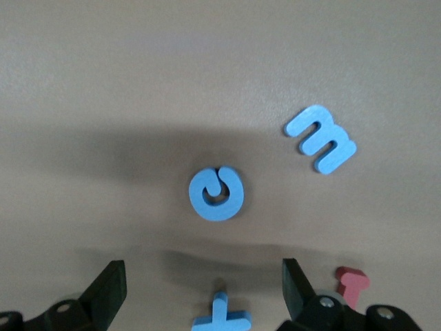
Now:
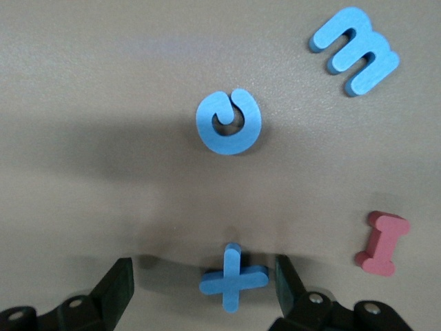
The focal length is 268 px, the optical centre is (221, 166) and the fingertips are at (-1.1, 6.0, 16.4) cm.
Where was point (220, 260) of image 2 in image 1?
[209, 306]
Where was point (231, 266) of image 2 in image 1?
[219, 312]
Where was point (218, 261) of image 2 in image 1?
[208, 306]
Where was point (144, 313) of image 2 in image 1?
out of view
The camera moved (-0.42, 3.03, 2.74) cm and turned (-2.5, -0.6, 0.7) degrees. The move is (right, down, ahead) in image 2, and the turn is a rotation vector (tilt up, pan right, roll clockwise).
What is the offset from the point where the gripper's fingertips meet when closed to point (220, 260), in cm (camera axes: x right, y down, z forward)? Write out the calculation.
In image 1: (209, 306)
Lens distortion: small
Without the rotation = (209, 306) rotated by (2.5, 0.6, -0.7) degrees = (214, 292)
Shift in y = 292 − 260 = 32 px
Pixels from centre = 292 − 166 = 126 px
Depth = (focal length × move down − pixels from centre × move ahead) ÷ shift = (268 × 3.03 − 126 × 2.74) ÷ 32 = (812.04 − 345.24) ÷ 32 = 466.8 ÷ 32 = 14.6 cm
Right of the camera = (x − centre x) × depth ÷ focal length = (220 − 221) × 14.6 ÷ 268 = -0.1 cm
Down from the camera = (y − centre y) × depth ÷ focal length = (260 − 166) × 14.6 ÷ 268 = 5.1 cm
Offset = (right, down, depth) − fingertips = (-0.1, 5.1, 14.6) − (-1.1, 6.0, 16.4) = (1.0, -0.9, -1.8) cm
Between the fingers? maybe
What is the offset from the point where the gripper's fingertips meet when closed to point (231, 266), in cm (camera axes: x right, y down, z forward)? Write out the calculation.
In image 1: (219, 312)
Lens distortion: small
Without the rotation = (219, 312) rotated by (2.5, 0.6, -0.7) degrees = (223, 297)
Shift in y = 297 − 266 = 31 px
Pixels from centre = 297 − 166 = 131 px
Depth = (focal length × move down − pixels from centre × move ahead) ÷ shift = (268 × 3.03 − 131 × 2.74) ÷ 31 = (812.04 − 358.94) ÷ 31 = 453.1 ÷ 31 = 14.6 cm
Right of the camera = (x − centre x) × depth ÷ focal length = (231 − 221) × 14.6 ÷ 268 = 0.5 cm
Down from the camera = (y − centre y) × depth ÷ focal length = (266 − 166) × 14.6 ÷ 268 = 5.4 cm
Offset = (right, down, depth) − fingertips = (0.5, 5.4, 14.6) − (-1.1, 6.0, 16.4) = (1.6, -0.6, -1.8) cm
Between the fingers? yes
